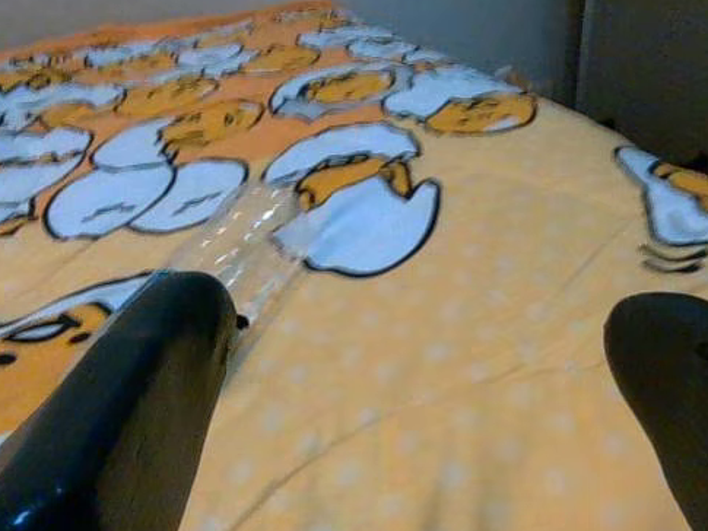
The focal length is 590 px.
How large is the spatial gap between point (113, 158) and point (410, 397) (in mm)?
470

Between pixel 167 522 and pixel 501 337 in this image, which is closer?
pixel 167 522

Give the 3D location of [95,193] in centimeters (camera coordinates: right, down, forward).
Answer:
(-23.6, -6.6, 55.4)

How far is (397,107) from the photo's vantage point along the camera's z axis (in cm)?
61.9

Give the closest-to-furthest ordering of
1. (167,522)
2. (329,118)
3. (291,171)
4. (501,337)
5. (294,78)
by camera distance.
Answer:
(167,522), (501,337), (291,171), (329,118), (294,78)

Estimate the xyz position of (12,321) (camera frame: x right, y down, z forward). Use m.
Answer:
(-0.217, 0.036, 0.388)

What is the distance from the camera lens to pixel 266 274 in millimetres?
390

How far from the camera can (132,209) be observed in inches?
20.23

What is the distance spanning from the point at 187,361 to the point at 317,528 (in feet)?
0.61

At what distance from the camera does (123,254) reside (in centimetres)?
44.5

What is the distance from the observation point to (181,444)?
0.08 metres

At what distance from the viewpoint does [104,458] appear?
0.198ft

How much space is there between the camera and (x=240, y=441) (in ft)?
0.93

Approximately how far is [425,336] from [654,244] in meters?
0.17

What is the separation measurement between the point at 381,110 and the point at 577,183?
24.7 centimetres

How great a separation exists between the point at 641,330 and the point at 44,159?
2.254 ft

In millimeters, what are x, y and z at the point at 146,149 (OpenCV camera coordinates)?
(-217, -122, 632)

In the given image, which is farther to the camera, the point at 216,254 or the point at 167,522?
the point at 216,254

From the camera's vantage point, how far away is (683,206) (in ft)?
1.31

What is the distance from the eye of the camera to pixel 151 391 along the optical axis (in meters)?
0.07

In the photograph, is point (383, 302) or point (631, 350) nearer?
point (631, 350)

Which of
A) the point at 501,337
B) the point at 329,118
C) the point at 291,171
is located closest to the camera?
the point at 501,337

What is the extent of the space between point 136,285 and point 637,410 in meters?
0.36
